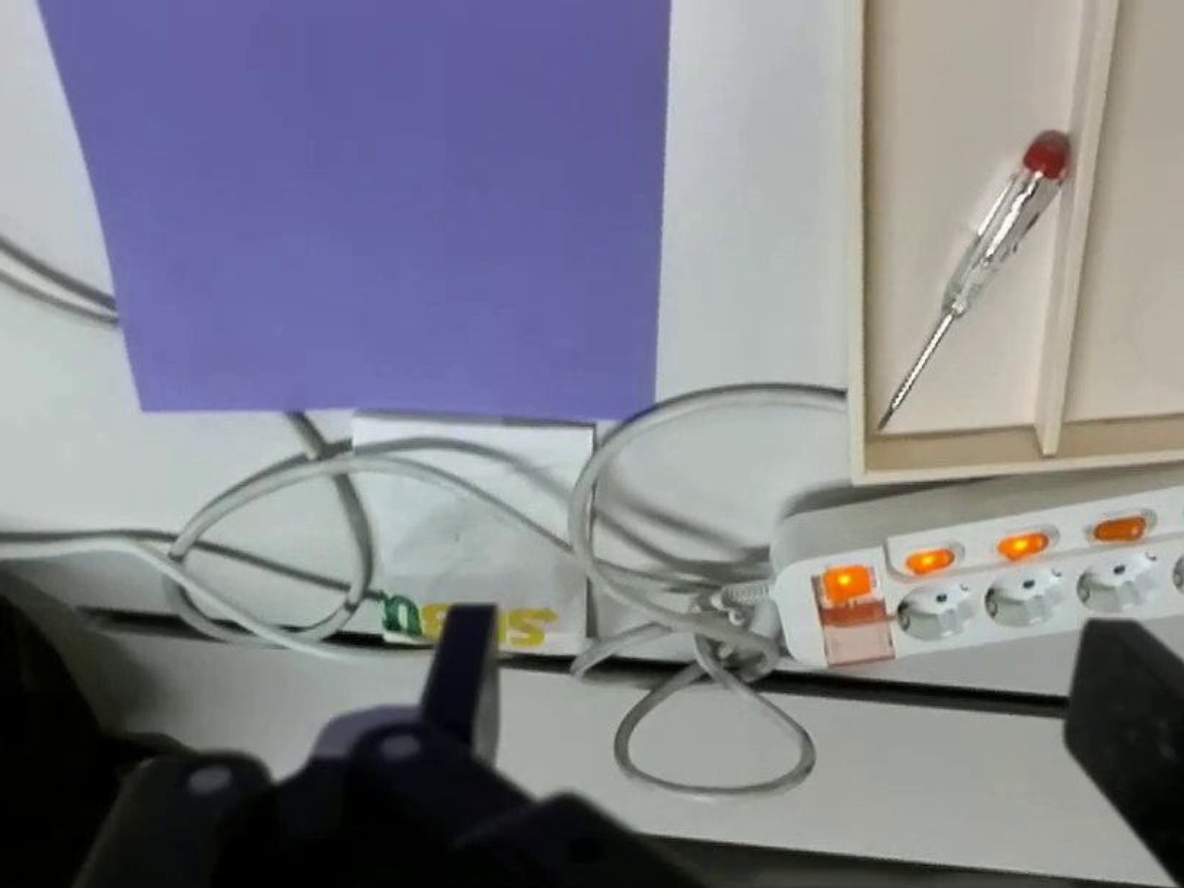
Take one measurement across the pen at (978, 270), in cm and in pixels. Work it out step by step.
Physical size ≈ 14.4 cm
Edges: (880, 428), (1065, 133)
Apparent size = sqrt((1065 - 880)^2 + (428 - 133)^2) = 348 px
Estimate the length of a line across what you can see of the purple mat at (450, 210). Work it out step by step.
Physical size ≈ 25.9 cm
Edges: (98, 210), (660, 210)
Apparent size = 660 - 98 = 562 px
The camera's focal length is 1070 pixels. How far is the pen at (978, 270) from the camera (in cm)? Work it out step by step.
Distance = focal length * physical size / apparent size = 1070 * 14.4 / 348 = 44.3 cm
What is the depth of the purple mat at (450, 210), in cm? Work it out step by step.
Distance = focal length * physical size / apparent size = 1070 * 25.9 / 562 = 49.3 cm
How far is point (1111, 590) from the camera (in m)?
0.518
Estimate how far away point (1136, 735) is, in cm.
14.1
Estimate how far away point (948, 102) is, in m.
0.418
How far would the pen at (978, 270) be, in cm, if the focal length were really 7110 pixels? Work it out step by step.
Distance = focal length * physical size / apparent size = 7110 * 14.4 / 348 = 294.2 cm
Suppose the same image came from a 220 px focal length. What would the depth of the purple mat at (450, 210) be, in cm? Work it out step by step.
Distance = focal length * physical size / apparent size = 220 * 25.9 / 562 = 10.1 cm
